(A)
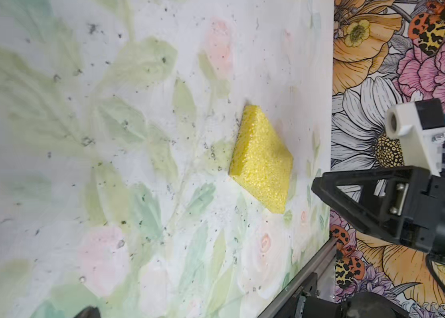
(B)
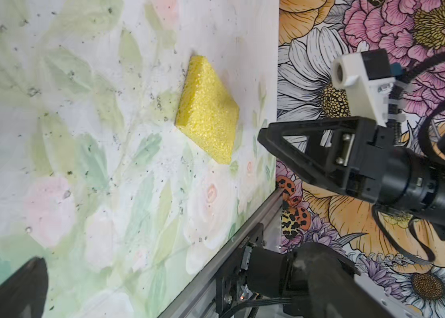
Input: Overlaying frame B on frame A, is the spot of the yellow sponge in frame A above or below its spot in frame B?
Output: below
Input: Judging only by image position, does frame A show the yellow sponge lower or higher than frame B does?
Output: lower
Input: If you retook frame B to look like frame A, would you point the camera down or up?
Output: up
